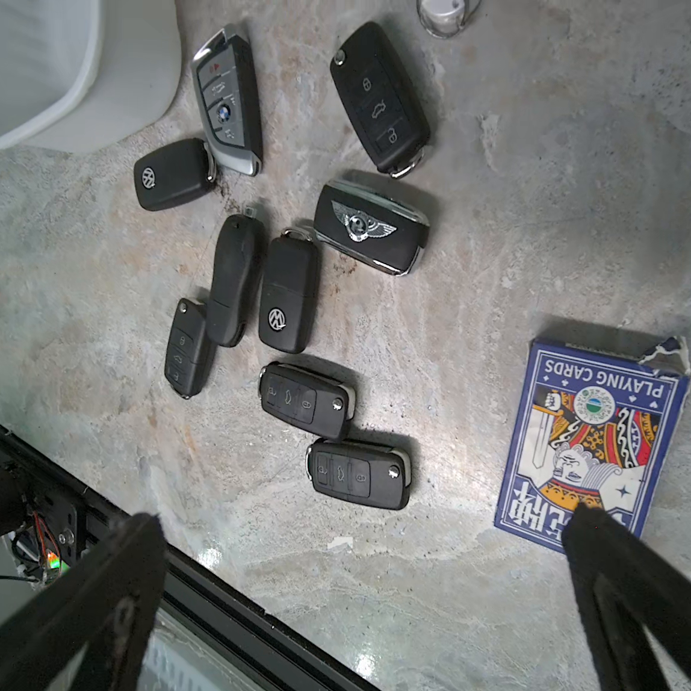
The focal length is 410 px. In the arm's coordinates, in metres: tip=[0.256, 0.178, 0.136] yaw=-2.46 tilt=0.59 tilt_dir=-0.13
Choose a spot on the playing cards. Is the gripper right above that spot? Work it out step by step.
Playing cards: pixel (588, 439)
Spot straight below the gripper: (469, 449)
Offset right in the picture ≈ 0.054 m
Offset up in the picture ≈ 0.014 m
Picture right, in the arm's axes = (cos(yaw), sin(yaw)) = (cos(-2.46), sin(-2.46)) = (-0.777, -0.630)
Picture up, in the arm's axes = (-sin(yaw), cos(yaw)) = (0.630, -0.777)
Move = offset right × picture right + offset up × picture up = 0.054 × (-0.777, -0.630) + 0.014 × (0.630, -0.777) = (-0.033, -0.045) m
Goal = tip + move = (0.256, 0.178) + (-0.033, -0.045) = (0.223, 0.133) m
Distance to move = √((-0.033)² + (-0.045)²) = 0.056 m
Lined up (within 0.02 m)? 0.056 ≥ 0.02, so no
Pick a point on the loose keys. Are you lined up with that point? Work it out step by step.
Loose keys: pixel (290, 293)
Spot straight below the gripper: (469, 449)
Offset right in the picture ≈ -0.100 m
Offset up in the picture ≈ 0.078 m
Picture right, in the arm's axes = (cos(yaw), sin(yaw)) = (cos(-2.46), sin(-2.46)) = (-0.777, -0.630)
Picture up, in the arm's axes = (-sin(yaw), cos(yaw)) = (0.630, -0.777)
Move = offset right × picture right + offset up × picture up = -0.100 × (-0.777, -0.630) + 0.078 × (0.630, -0.777) = (0.127, 0.002) m
Goal = tip + move = (0.256, 0.178) + (0.127, 0.002) = (0.383, 0.180) m
Distance to move = √(0.127² + 0.002²) = 0.127 m
Lined up (within 0.02 m)? 0.127 ≥ 0.02, so no
